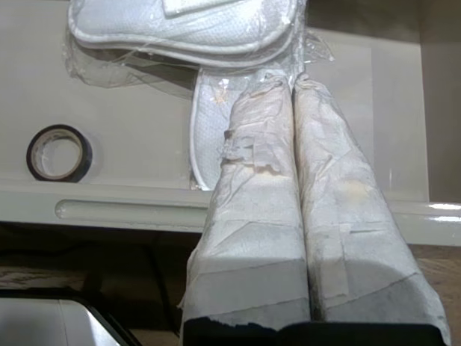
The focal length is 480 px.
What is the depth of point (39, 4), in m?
0.517
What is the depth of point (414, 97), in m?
0.480
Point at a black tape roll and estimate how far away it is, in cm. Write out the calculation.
Position in the image: (57, 131)
Edges: (27, 153), (91, 153)
Size in the image = 91 - 27 = 64 px
True size ~ 6.2 cm
Distance = focal length * true size / size in the image = 480 * 6.2 / 64 = 46.5 cm
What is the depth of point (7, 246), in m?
0.844
